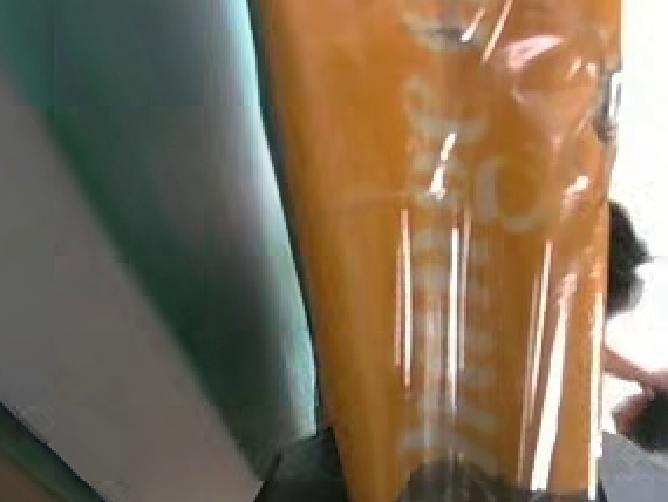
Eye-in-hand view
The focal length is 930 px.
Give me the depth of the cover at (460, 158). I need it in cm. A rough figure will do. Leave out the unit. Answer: 6
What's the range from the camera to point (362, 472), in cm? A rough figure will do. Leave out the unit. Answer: 6
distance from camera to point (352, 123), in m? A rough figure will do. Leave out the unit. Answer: 0.06
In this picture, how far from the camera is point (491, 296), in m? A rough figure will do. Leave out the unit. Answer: 0.06
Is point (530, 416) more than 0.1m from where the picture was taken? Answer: No.
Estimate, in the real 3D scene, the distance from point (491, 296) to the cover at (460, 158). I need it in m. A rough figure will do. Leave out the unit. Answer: 0.01
